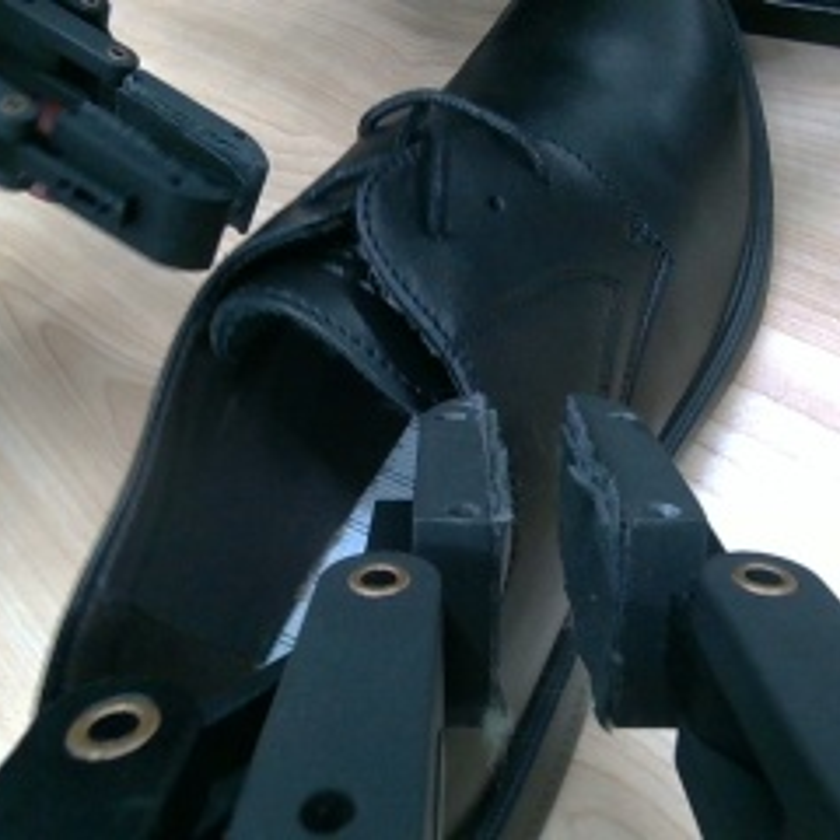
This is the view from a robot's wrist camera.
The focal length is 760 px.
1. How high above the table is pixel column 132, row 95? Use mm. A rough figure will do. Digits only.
99
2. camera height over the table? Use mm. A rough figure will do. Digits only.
190
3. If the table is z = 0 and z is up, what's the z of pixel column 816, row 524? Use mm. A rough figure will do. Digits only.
0
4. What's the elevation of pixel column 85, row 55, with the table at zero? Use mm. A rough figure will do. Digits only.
107
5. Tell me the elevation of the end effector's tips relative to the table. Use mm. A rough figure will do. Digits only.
90
